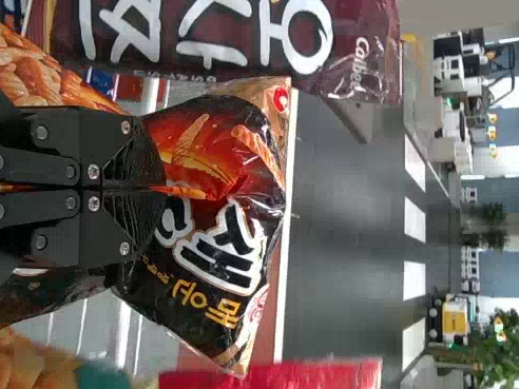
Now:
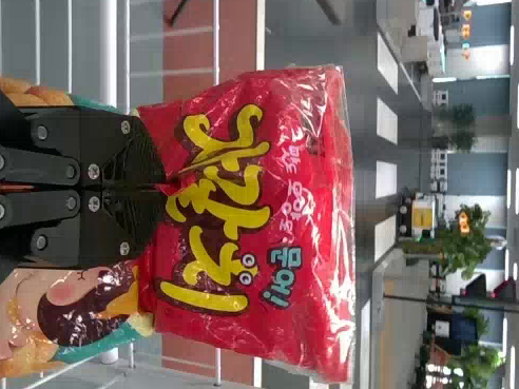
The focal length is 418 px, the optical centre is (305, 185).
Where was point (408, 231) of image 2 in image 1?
[439, 336]
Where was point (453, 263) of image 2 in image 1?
[489, 375]
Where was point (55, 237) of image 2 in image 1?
on the gripper
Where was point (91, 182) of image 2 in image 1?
on the gripper
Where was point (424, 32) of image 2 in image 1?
[451, 133]
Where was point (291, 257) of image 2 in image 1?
out of view
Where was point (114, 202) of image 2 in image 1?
on the gripper
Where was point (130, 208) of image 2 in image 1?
on the gripper
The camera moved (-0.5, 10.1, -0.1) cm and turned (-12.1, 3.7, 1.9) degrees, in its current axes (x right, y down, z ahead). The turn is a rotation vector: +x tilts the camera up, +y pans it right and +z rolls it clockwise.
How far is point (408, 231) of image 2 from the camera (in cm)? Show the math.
Same point in image 1: (439, 336)
Lens distortion: small
Without the rotation = (439, 336) rotated by (12.1, -3.7, -1.9) degrees = (407, 236)
Parallax in y = 236 - 231 = 5 px, too small to triangulate
Depth by eye ≈ 636.8 cm
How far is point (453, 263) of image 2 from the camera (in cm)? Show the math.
Same point in image 1: (489, 375)
Lens distortion: small
Without the rotation = (489, 375) rotated by (12.1, -3.7, -1.9) degrees = (451, 268)
Parallax in y = 268 - 263 = 5 px, too small to triangulate
Depth by eye ≈ 609.2 cm
